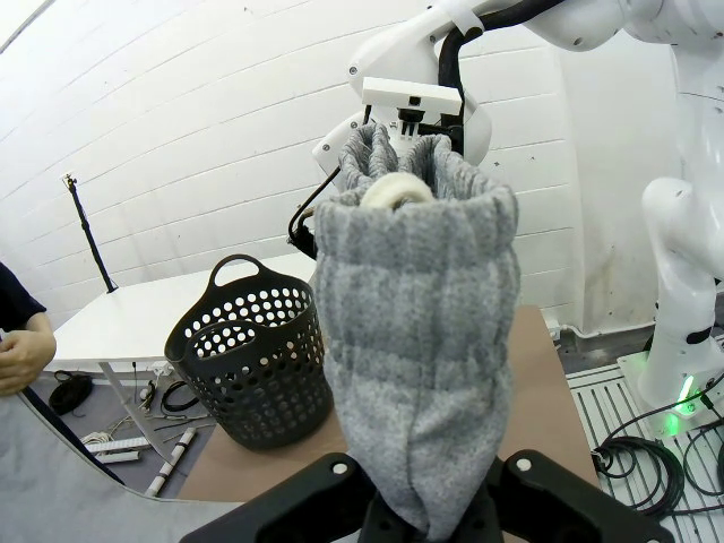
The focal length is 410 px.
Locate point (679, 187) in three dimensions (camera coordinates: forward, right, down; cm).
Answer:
(46.9, 47.7, -13.4)

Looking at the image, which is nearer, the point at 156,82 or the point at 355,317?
the point at 355,317

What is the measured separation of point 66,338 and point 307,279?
0.98m

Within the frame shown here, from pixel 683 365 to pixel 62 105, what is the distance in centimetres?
275.2

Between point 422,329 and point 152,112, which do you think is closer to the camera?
point 422,329

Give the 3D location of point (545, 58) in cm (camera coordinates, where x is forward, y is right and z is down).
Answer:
(137.7, 75.3, -88.8)

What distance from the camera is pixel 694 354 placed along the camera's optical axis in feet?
1.61

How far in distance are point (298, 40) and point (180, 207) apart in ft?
3.19

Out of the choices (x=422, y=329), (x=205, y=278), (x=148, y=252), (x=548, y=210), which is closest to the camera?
(x=422, y=329)

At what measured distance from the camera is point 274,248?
1.86 metres

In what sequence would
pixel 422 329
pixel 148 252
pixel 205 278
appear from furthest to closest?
pixel 148 252, pixel 205 278, pixel 422 329

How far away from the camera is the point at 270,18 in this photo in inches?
57.60

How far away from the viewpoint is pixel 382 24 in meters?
1.44

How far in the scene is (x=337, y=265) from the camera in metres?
0.08

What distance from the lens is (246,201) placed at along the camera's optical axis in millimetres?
1798

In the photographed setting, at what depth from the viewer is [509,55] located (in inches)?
55.30

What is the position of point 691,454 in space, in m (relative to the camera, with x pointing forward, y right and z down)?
(0.461, 0.542, 0.290)

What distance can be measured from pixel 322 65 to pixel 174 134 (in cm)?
77.7

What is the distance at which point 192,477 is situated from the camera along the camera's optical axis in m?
0.55

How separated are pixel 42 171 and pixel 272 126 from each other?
1.59 metres

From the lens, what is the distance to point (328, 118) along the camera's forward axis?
1616 mm

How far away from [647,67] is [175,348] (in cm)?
189.3

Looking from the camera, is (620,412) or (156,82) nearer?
(620,412)
